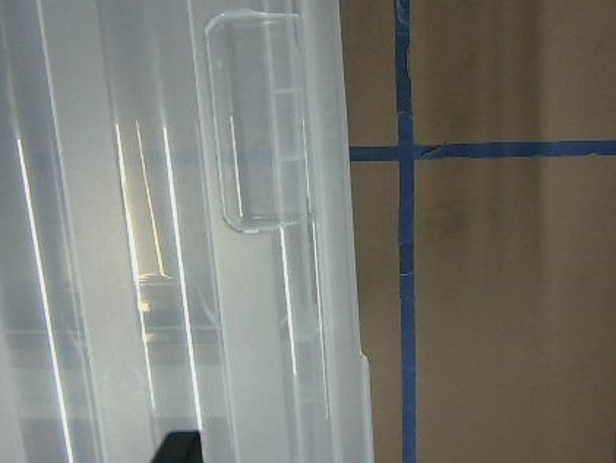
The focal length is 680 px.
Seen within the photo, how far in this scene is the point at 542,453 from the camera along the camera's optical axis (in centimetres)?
48.4

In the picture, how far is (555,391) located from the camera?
471mm

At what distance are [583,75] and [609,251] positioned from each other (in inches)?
4.64

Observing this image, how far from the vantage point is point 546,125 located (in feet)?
1.400

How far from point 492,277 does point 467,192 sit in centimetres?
6.1

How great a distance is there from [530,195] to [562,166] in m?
0.028

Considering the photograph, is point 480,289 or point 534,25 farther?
point 480,289

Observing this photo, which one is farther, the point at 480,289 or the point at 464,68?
the point at 480,289

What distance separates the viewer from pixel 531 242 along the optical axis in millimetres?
447

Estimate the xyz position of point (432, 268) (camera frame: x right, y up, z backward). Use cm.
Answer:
(8.4, -2.5, -46.0)

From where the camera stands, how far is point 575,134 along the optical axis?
42.6 centimetres

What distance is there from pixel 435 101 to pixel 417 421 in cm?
22.6

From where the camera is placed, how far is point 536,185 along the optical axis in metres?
0.437

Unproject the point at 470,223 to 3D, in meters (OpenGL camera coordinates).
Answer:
(0.108, 0.005, -0.449)

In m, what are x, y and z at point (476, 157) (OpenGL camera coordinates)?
(0.110, 0.048, -0.437)

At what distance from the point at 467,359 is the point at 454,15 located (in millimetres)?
233

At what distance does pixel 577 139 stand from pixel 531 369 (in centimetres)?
16.2

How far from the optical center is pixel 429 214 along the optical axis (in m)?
0.451

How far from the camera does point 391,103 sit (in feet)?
1.428

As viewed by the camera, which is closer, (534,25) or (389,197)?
(534,25)

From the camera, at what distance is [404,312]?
470 millimetres
